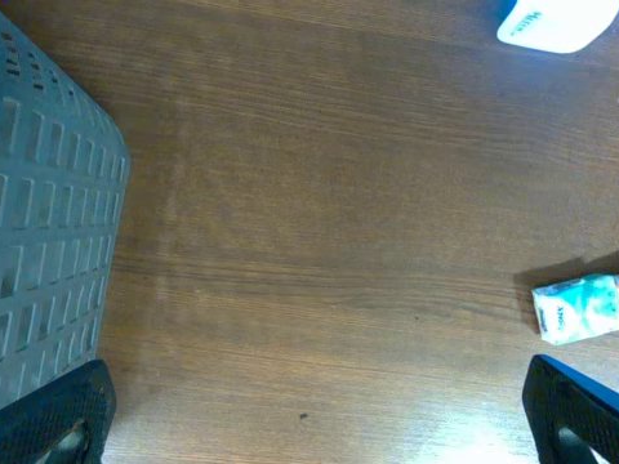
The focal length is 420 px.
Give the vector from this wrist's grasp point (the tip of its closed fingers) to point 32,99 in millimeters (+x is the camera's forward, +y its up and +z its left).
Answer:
(128, 104, 148)

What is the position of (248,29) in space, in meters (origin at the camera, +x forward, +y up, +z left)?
(0.416, 0.201, 0.060)

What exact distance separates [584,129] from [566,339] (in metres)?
0.215

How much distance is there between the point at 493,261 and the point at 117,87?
1.354 ft

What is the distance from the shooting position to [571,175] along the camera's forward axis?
420mm

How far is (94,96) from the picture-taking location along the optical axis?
41.5 cm

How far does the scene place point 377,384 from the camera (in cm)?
41.9

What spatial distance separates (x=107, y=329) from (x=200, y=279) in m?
0.103

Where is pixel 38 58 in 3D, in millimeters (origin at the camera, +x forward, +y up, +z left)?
(242, 99, 154)

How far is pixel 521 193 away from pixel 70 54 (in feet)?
1.543

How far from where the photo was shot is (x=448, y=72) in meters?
0.418

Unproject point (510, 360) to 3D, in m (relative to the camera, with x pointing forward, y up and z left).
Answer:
(0.420, -0.132, -0.206)

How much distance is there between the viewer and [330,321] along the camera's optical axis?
0.418 metres

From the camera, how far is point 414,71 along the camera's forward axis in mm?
417

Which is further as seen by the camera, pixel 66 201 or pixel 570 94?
pixel 570 94

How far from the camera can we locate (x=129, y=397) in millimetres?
416

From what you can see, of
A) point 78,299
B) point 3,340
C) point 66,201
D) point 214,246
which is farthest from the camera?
point 214,246

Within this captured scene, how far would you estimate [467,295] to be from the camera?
0.420 metres

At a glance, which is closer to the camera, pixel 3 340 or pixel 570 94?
pixel 3 340

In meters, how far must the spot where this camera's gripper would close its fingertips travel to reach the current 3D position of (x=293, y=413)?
0.356

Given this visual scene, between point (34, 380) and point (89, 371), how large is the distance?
0.241 meters

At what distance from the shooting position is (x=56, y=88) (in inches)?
9.96

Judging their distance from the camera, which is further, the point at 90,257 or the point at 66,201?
the point at 90,257

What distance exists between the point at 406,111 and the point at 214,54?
19.9cm

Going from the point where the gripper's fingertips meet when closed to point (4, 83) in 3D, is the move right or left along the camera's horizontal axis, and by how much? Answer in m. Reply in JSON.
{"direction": "left", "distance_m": 0.143}

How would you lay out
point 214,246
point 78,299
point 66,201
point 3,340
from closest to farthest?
point 3,340
point 66,201
point 78,299
point 214,246

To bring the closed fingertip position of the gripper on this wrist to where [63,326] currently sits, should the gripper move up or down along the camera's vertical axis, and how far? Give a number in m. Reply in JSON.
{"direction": "down", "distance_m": 0.036}
